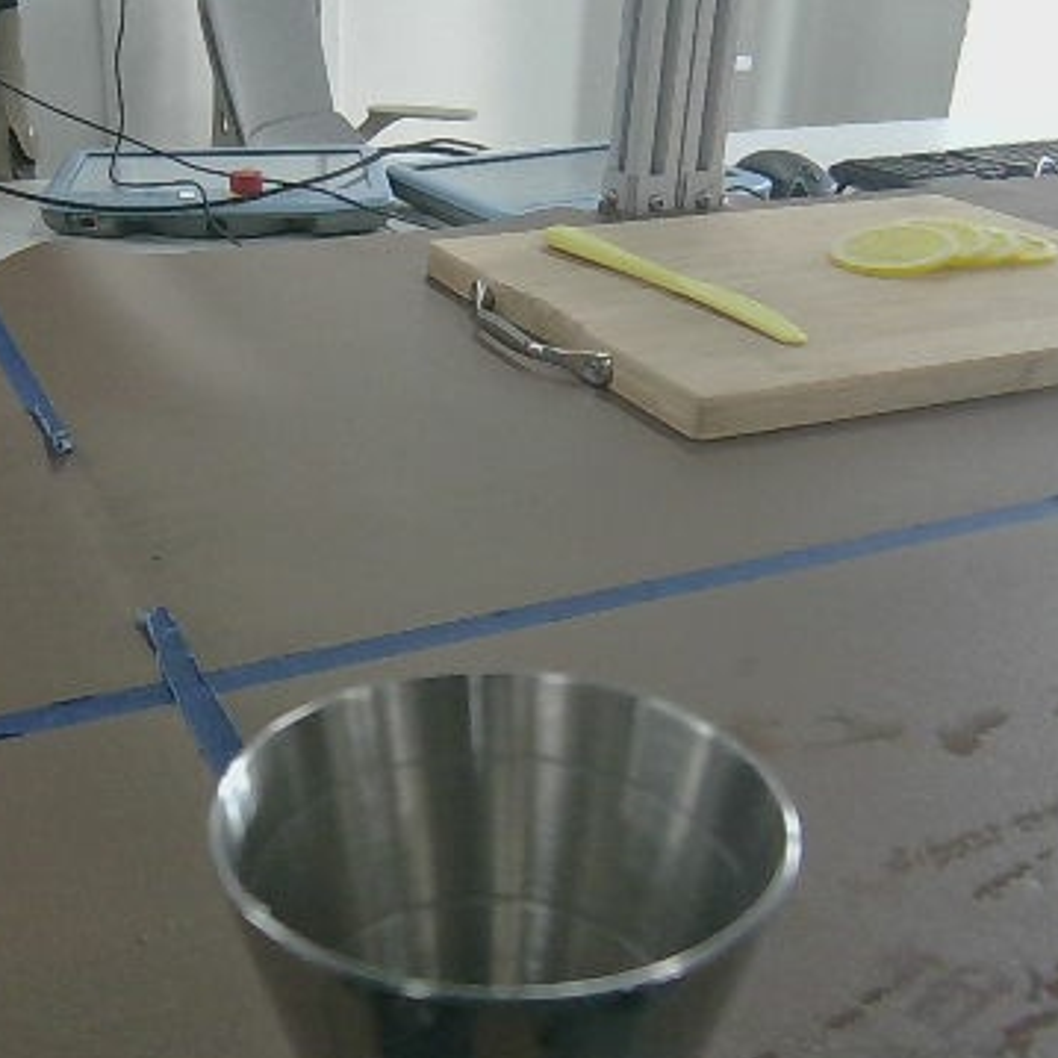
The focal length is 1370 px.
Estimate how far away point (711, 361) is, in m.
0.52
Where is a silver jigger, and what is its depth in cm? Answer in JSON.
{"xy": [505, 882], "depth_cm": 19.7}
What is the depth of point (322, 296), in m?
0.65
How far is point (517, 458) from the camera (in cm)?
48.0
